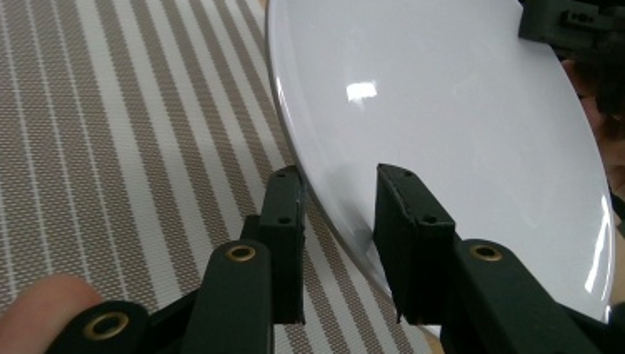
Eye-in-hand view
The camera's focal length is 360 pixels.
<question>What distance separates the plate located at 439,101 from the camera?</question>
<answer>~0.182 metres</answer>
<question>What distance separates the point at 500,239 from the camera?</question>
<answer>~0.165 metres</answer>
<question>What distance separates the point at 487,212 from the camera?</question>
<answer>~0.169 metres</answer>
<question>What distance separates the point at 5,221 from the camera?</question>
<answer>~0.150 metres</answer>
